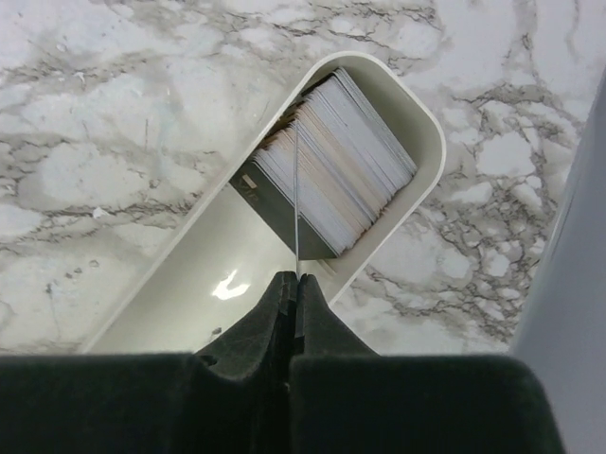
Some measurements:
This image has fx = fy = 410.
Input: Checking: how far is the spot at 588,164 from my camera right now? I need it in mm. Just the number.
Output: 366
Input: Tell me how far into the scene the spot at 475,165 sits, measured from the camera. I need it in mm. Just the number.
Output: 343
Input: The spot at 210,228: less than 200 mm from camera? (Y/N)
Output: N.
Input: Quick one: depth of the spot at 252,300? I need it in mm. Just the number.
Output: 325
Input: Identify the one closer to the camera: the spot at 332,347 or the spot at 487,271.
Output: spot at 332,347
